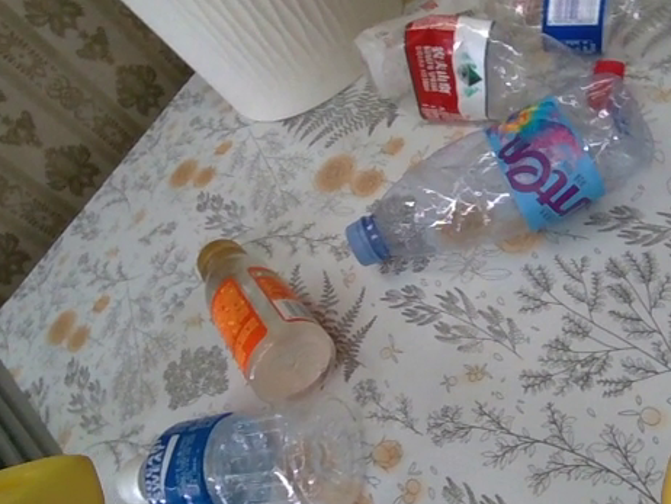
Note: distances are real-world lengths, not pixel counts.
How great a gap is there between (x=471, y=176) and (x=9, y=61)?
1.966 ft

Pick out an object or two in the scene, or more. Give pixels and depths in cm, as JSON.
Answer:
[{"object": "blue-label bottle", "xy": [234, 461], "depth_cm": 31.2}, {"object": "orange-label bottle", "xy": [263, 330], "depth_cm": 34.7}]

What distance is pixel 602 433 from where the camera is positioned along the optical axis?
273 millimetres

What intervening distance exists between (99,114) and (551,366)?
67.4cm

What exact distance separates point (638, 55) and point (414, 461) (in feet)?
1.04

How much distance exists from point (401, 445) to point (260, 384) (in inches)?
3.69

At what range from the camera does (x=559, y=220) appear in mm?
353

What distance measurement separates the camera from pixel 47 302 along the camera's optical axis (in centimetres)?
63.8

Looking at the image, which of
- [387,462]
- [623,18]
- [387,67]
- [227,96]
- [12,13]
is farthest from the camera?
[12,13]

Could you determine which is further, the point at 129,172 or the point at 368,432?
the point at 129,172

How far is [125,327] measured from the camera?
53.7 cm

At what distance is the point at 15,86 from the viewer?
69.5 cm

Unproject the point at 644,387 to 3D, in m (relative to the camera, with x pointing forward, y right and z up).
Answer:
(0.274, 0.156, -0.069)

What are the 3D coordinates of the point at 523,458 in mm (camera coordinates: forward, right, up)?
(287, 98, -108)

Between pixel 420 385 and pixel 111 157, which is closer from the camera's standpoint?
pixel 420 385

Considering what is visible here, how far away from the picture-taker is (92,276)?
2.030 feet

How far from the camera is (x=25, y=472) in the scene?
3.40 inches

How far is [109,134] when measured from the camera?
0.78m
